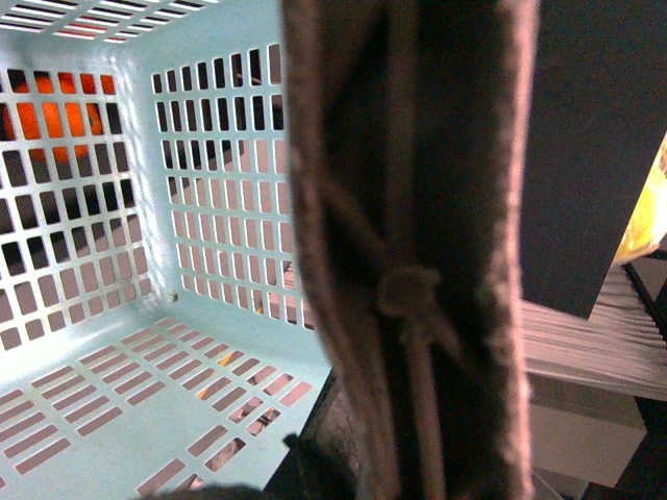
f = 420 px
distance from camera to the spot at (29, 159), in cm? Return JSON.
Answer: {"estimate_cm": 26.6}
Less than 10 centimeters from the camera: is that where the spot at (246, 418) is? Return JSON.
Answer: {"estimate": false}
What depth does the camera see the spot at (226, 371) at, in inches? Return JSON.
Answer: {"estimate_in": 11.3}
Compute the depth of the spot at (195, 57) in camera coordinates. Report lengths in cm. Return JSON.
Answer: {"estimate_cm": 22.7}
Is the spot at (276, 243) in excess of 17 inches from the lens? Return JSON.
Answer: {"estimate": false}
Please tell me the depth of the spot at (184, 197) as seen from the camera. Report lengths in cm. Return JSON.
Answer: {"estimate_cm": 32.6}
